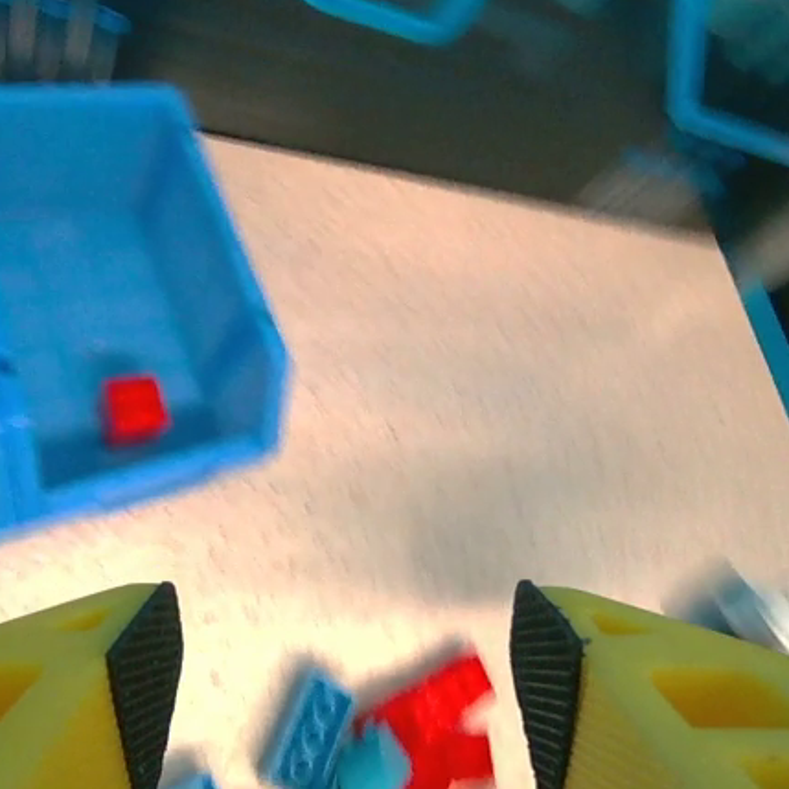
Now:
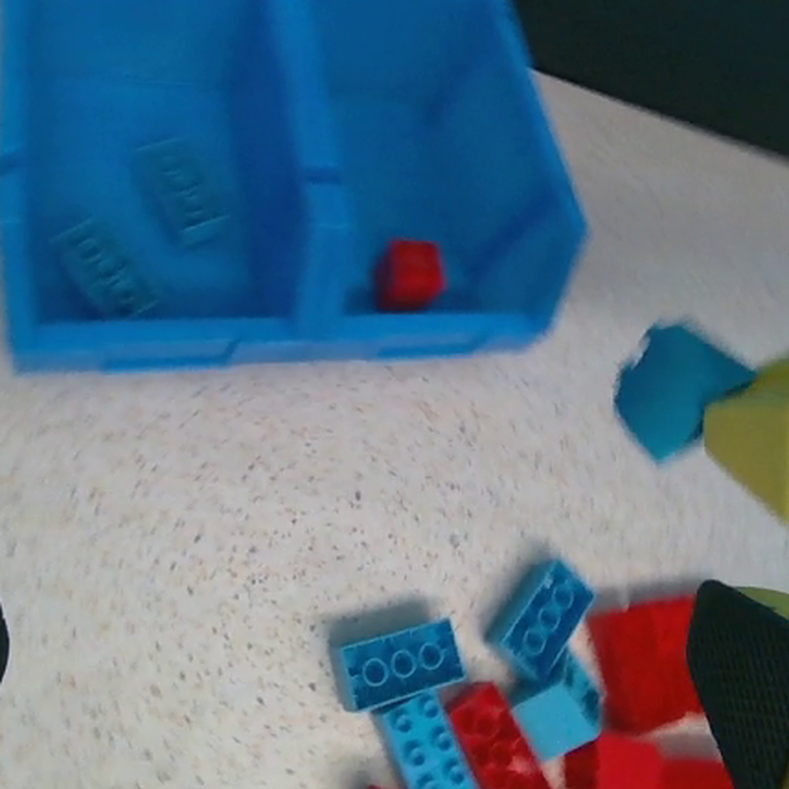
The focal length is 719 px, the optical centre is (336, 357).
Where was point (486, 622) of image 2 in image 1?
[256, 753]
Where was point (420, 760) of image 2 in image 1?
out of view
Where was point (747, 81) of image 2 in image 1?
[456, 137]
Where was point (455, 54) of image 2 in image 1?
[153, 164]
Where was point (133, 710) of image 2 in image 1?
out of view
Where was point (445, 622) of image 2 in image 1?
[209, 773]
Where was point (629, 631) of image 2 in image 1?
[394, 724]
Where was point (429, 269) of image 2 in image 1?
[149, 405]
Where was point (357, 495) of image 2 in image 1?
hidden
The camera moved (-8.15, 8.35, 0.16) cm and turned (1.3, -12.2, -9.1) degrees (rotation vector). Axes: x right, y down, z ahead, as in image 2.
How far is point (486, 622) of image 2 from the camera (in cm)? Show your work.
Same point in image 1: (256, 753)
Lens distortion: small
Without the rotation = (256, 753) rotated by (-1.3, 12.2, 9.1) degrees = (346, 765)
Parallax in y = 765 - 622 = 143 px
Pixels from centre = 765 - 357 = 408 px
Depth = (focal length × move down - pixels from centre × move ahead) / parallax = (719 × 8.35 - 408 × 0.16) / 143 = (6003.65 - 65.28) / 143 = 5938.37 / 143 = 41.5 cm
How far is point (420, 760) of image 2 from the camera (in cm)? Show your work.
Same point in image 1: out of view, so can't triangulate
Estimated depth ≈ 35.0 cm
